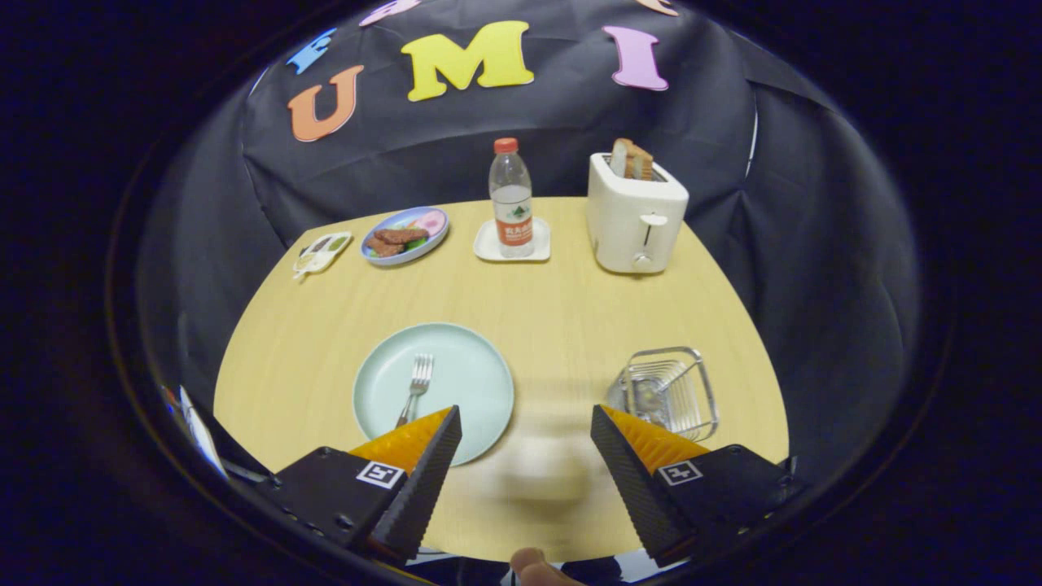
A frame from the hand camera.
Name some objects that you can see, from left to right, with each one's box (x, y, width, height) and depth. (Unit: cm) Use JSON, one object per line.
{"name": "light green plate", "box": [353, 323, 161, 143], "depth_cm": 30.0}
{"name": "blue oval plate", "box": [360, 207, 89, 59], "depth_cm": 56.4}
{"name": "brown meat", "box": [374, 229, 55, 16], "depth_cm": 48.4}
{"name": "silver fork", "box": [396, 354, 38, 74], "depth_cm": 31.0}
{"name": "white square tray", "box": [473, 217, 77, 45], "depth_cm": 48.7}
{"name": "plastic water bottle", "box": [489, 138, 45, 120], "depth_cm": 33.2}
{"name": "white toaster", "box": [586, 153, 103, 120], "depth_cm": 32.7}
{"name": "metal wire basket", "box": [607, 347, 113, 94], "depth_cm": 26.3}

